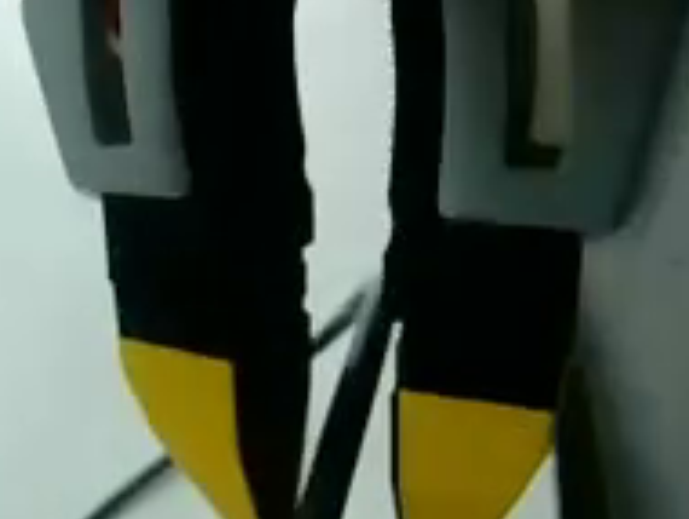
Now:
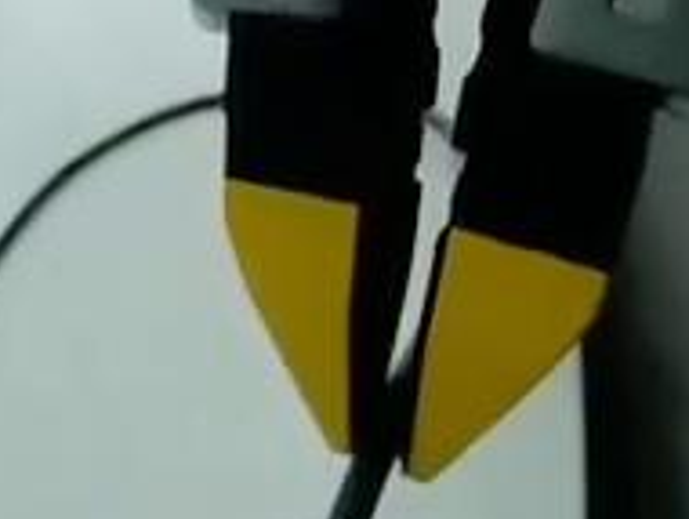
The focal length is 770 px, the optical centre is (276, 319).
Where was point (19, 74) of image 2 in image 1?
[15, 214]
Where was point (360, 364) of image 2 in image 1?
moved
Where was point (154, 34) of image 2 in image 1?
hidden
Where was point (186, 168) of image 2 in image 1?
hidden
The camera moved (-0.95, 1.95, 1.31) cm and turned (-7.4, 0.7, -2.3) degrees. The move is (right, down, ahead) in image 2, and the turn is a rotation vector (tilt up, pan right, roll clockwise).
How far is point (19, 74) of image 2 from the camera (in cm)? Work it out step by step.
In image 1: (15, 214)
Lens distortion: too large to triangulate
Depth ≈ 45.4 cm
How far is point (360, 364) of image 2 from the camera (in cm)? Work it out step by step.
In image 1: it moved, so can't triangulate
Depth ≈ 11.5 cm
